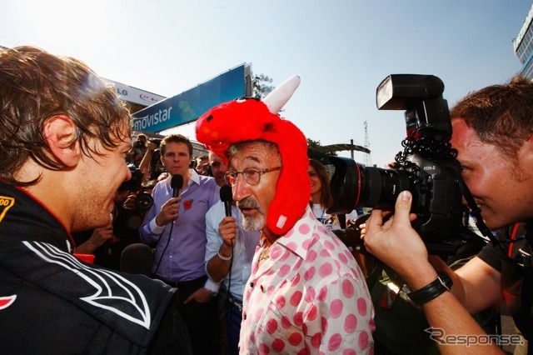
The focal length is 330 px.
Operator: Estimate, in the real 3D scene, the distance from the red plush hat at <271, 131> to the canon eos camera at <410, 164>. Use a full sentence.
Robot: The canon eos camera at <410, 164> lies at a distance from the red plush hat at <271, 131> of about 0.328 m.
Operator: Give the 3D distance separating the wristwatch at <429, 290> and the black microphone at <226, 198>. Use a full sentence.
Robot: The wristwatch at <429, 290> and the black microphone at <226, 198> sit about 0.673 m from each other.
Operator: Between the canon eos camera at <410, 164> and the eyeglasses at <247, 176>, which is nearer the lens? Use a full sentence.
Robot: For the eyeglasses at <247, 176> versus the canon eos camera at <410, 164>, closer to the camera is the canon eos camera.
